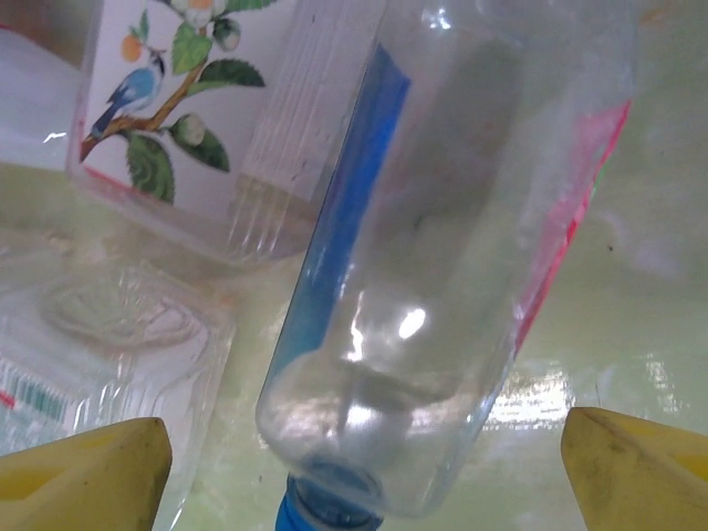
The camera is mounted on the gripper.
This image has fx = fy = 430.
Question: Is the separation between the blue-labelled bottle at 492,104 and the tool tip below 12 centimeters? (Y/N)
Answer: Y.

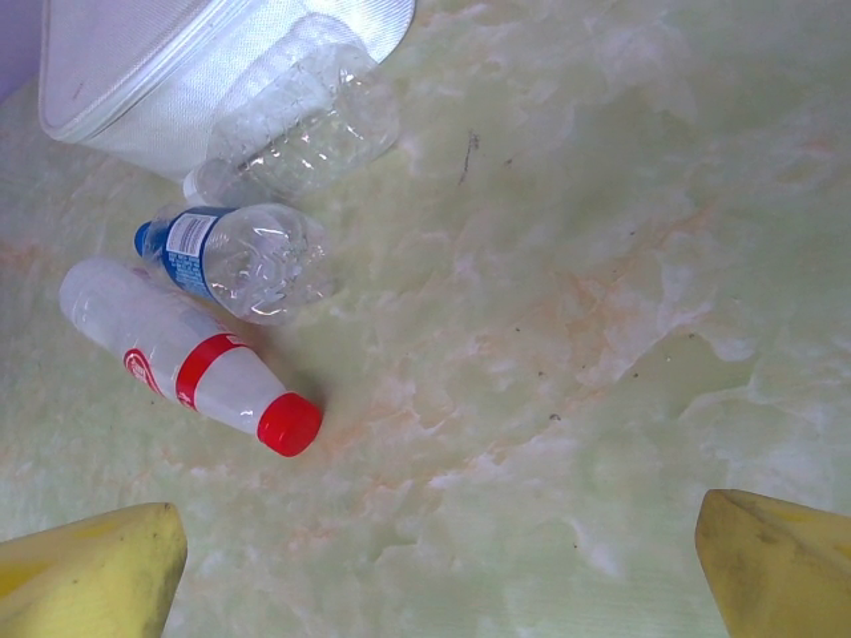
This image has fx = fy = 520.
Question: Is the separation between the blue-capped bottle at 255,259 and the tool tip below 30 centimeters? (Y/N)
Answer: Y.

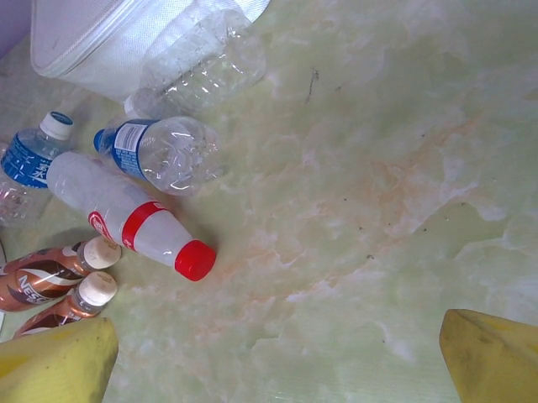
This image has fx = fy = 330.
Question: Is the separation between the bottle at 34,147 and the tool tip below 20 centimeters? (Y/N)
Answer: N.

